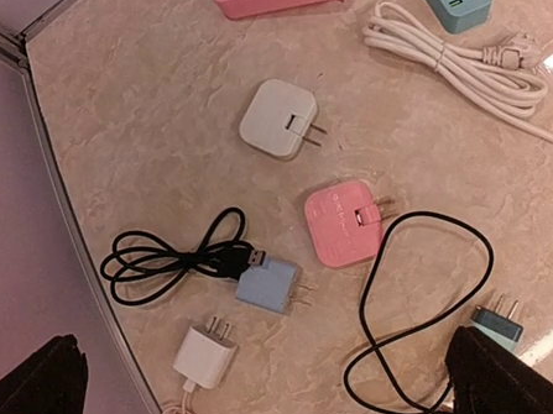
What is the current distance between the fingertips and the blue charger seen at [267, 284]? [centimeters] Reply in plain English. Straight-line range from the fingertips to the blue charger seen at [267, 284]: 24.9 cm.
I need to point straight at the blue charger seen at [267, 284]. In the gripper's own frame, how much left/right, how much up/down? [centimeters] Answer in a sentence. To line the gripper up with the blue charger seen at [267, 284] in its own frame, it should move 0.7 cm right and 16.0 cm down.
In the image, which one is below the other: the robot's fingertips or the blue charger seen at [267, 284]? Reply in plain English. The robot's fingertips appear below the blue charger seen at [267, 284] in the image.
